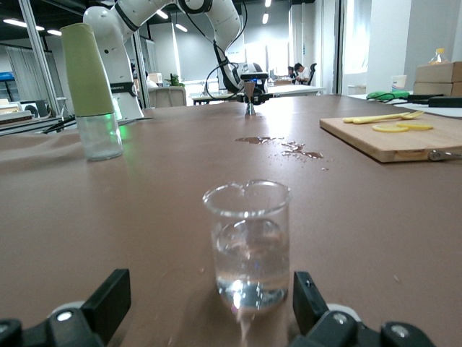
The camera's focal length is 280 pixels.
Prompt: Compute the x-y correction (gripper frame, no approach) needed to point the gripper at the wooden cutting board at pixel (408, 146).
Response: Right: 255 mm, then up: 73 mm.

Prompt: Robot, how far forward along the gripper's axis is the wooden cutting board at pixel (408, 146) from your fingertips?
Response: About 226 mm.

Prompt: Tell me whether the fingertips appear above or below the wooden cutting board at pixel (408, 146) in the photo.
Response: Below.

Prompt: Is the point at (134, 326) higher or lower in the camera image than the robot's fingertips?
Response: Lower.

